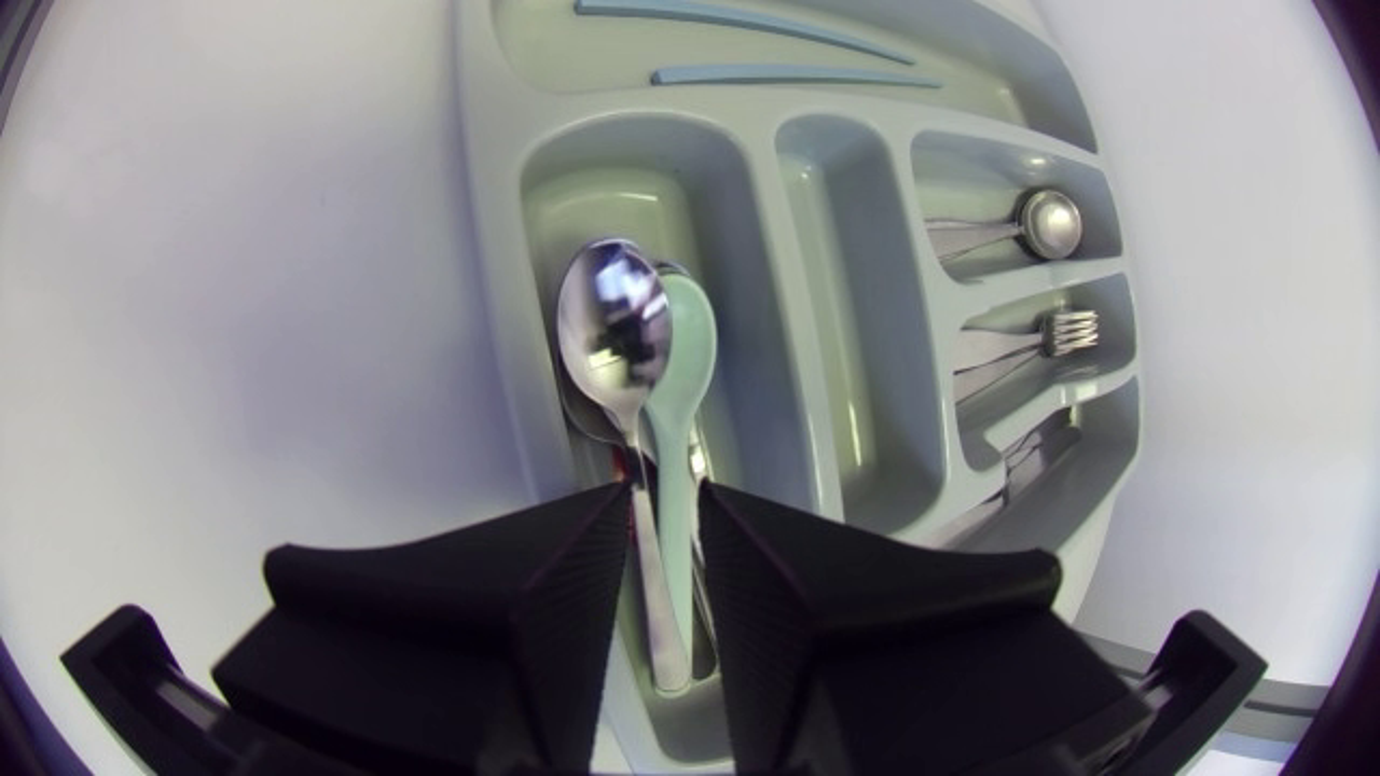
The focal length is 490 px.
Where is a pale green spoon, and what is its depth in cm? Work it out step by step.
Position in the image: (678, 391)
Opposite edges: (664, 572), (689, 275)
Span in the image = √((689 − 664)² + (572 − 275)²) = 298 px
Actual span ≈ 7.6 cm
Distance from the camera = focal length × actual span ÷ span in the image = 490 × 7.6 ÷ 298 = 12.5 cm
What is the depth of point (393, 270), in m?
0.119
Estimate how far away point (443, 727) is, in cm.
3.1
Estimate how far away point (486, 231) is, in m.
0.100
